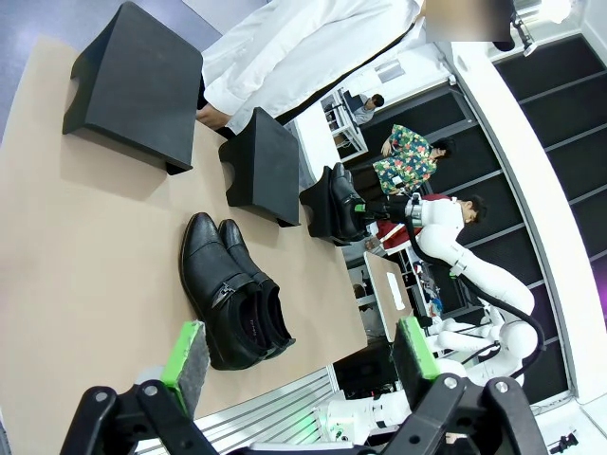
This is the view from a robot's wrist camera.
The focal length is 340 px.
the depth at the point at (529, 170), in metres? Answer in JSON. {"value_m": 3.891}
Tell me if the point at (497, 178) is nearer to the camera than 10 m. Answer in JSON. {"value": true}
